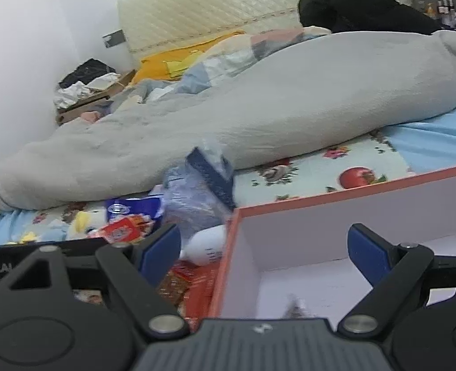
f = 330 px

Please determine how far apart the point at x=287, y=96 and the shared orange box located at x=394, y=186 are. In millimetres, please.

About 446 mm.

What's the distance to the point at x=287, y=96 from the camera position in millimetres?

About 743 mm.

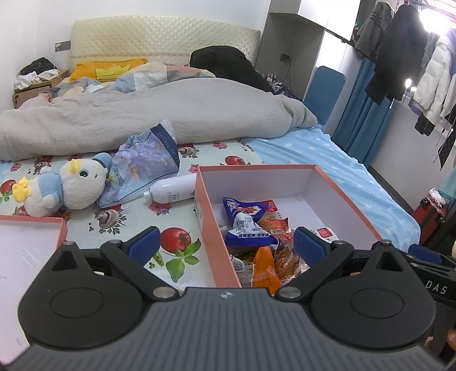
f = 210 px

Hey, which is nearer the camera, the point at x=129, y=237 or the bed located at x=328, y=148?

The point at x=129, y=237.

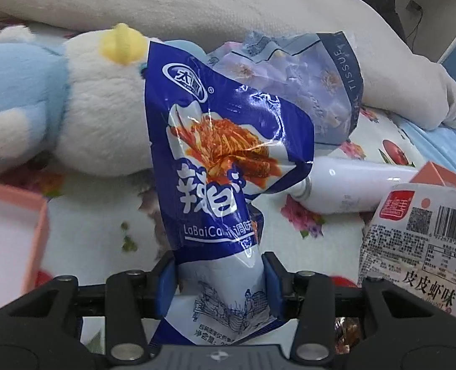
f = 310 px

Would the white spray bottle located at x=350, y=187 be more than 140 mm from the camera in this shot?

Yes.

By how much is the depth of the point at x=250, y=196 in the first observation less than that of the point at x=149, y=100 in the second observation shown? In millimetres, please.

169 mm.

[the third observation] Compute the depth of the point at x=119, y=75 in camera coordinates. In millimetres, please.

About 190 mm.

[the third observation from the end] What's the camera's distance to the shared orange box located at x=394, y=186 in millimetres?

About 354 mm.

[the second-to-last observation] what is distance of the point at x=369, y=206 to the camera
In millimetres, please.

About 634 mm.

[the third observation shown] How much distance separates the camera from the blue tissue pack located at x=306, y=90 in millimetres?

About 297 mm.

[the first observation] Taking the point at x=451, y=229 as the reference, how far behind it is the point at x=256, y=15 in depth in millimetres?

About 1355 mm.

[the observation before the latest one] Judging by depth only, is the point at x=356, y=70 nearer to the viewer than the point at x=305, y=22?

No.

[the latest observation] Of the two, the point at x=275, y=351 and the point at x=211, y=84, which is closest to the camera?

The point at x=275, y=351.

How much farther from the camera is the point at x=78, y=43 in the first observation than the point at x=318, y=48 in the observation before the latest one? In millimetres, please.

455 mm.

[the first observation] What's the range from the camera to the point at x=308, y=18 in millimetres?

About 1154 mm.

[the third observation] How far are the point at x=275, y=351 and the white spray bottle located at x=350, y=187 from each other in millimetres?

About 263 mm.

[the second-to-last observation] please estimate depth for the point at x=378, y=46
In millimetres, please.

About 1060 mm.

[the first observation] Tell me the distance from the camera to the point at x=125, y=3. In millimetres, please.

About 1806 mm.

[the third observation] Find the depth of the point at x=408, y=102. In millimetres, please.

About 595 mm.

